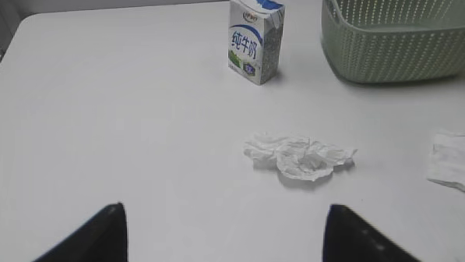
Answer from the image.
(1) side-to-side offset of the paper at (303,158) from fingertips
A rough figure will do.
Solution: right by 9 cm
(2) How much reach is still needed along the approach axis to get level with the paper at (303,158)? A rough figure will do.
Solution: about 29 cm
